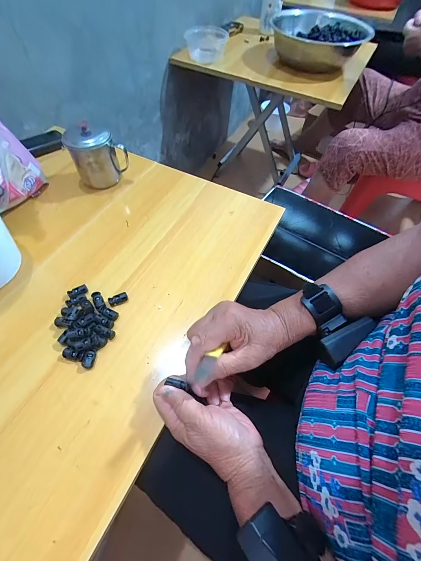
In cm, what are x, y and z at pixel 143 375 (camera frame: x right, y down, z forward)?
(-8.6, 12.2, 32.4)

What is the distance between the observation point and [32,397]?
30.4 cm

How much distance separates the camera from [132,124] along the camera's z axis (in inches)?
34.15

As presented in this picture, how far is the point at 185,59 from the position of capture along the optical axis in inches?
34.03

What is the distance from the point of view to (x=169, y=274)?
0.408 metres

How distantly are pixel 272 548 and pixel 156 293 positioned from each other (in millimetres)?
305

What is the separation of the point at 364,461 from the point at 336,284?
177 millimetres

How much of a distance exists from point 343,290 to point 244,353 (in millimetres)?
137

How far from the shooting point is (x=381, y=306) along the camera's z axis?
294mm

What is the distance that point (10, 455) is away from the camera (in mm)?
271

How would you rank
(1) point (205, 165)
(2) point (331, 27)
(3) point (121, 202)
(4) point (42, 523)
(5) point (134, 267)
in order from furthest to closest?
(1) point (205, 165) → (2) point (331, 27) → (3) point (121, 202) → (5) point (134, 267) → (4) point (42, 523)

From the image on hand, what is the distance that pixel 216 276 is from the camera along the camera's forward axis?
0.414m

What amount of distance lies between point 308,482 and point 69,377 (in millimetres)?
291

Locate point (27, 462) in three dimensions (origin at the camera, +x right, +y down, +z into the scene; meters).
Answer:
(-0.196, 0.196, 0.271)

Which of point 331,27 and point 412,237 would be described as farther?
point 331,27

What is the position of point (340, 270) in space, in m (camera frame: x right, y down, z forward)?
(0.157, -0.011, 0.311)

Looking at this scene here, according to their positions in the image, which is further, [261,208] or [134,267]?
[261,208]

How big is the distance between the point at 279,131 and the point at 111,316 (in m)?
1.515

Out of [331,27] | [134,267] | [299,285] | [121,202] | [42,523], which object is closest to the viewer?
[42,523]

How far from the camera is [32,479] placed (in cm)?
26.2

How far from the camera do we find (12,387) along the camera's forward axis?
30.7 cm

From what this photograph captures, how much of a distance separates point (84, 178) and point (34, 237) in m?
0.138
